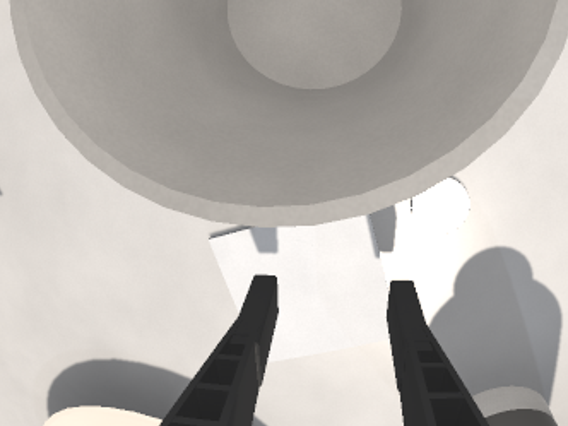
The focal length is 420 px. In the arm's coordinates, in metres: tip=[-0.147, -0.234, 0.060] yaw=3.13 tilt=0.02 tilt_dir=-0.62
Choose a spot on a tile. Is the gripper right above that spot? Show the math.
Tile: pixel (312, 283)
Going straight down, the gripper lands at: (335, 264)
Offset right in the picture ≈ -0.008 m
Offset up in the picture ≈ -0.008 m
Picture right, in the arm's axes = (cos(yaw), sin(yaw)) = (cos(3.13), sin(3.13)) = (-1.000, 0.012)
Picture up, in the arm's axes = (-sin(yaw), cos(yaw)) = (-0.012, -1.000)
Move = offset right × picture right + offset up × picture up = -0.008 × (-1.000, 0.012) + (-0.008) × (-0.012, -1.000) = (0.008, 0.008) m
Target = tip + move = (-0.147, -0.234) + (0.008, 0.008) = (-0.139, -0.226) m
Length of the move = √(0.008² + 0.008²) = 0.011 m
Lined up (within 0.02 m)? 0.011 < 0.02, so yes
